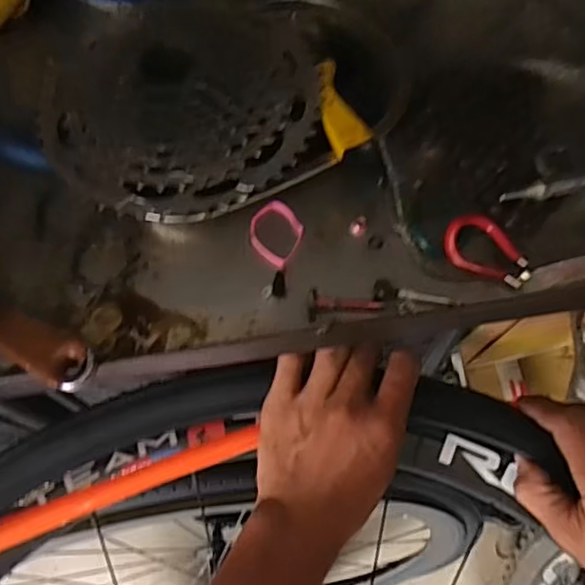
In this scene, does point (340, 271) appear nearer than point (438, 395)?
Yes

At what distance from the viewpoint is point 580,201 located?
37.0cm

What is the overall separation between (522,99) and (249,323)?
23.7 cm

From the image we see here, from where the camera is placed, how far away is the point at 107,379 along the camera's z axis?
46.6 centimetres

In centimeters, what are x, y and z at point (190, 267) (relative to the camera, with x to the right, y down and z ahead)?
(-6.2, -1.5, 36.5)

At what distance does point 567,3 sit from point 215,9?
0.835 feet

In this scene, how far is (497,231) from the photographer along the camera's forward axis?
35.6 cm

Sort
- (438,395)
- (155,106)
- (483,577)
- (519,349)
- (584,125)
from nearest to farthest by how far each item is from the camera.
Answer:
(155,106) → (584,125) → (438,395) → (519,349) → (483,577)

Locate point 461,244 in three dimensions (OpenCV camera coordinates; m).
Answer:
(0.103, -0.029, 0.367)

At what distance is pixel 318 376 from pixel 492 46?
0.847ft

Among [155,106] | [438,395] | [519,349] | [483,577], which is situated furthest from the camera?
[483,577]

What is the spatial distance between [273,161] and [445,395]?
0.684ft

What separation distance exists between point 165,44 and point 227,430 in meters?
0.257

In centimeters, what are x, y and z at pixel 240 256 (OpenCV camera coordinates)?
(-3.2, -2.2, 36.8)

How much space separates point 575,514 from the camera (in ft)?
1.238

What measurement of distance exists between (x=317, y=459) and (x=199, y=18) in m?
0.289

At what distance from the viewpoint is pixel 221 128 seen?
1.158ft

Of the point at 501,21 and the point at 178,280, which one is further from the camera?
the point at 501,21

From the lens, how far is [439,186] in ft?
1.235

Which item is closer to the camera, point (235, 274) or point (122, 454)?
point (235, 274)

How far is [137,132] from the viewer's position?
353mm

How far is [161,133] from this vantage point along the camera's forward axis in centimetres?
35.2

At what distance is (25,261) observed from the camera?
366mm
